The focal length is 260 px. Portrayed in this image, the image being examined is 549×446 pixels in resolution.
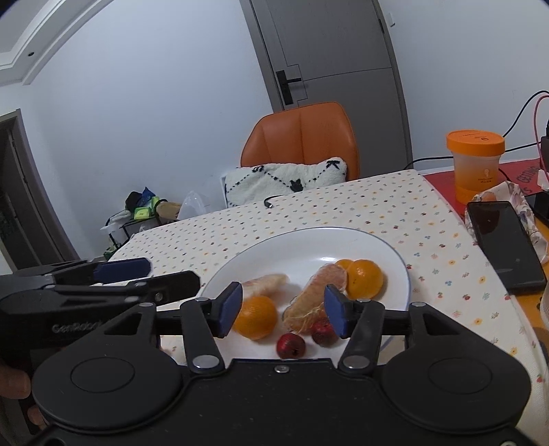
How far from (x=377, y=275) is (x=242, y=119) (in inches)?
64.36

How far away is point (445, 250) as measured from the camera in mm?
258

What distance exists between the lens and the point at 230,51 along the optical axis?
1385mm

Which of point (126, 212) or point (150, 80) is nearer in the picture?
point (150, 80)

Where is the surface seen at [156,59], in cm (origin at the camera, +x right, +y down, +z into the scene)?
(-90.6, -121.1, 140.0)

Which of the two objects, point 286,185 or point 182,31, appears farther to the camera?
point 182,31

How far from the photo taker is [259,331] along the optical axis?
0.684ft

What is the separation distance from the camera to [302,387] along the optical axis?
4.9 cm

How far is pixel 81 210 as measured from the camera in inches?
80.68

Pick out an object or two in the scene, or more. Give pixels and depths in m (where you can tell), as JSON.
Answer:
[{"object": "peeled pomelo segment", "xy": [264, 285], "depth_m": 0.258}, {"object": "small orange", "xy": [256, 317], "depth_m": 0.209}, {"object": "dark phone", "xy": [504, 240]}, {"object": "orange-lidded cup", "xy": [475, 165], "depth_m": 0.284}]

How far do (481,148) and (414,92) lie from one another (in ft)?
4.298

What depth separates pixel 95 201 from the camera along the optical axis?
6.526ft

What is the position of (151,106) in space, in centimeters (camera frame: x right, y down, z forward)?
(-97.4, -89.5, 157.7)

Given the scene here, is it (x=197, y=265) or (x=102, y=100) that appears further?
(x=102, y=100)

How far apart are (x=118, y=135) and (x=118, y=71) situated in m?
0.539

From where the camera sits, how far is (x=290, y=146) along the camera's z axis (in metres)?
0.961

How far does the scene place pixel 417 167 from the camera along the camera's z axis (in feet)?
5.148

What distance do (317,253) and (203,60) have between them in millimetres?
1712
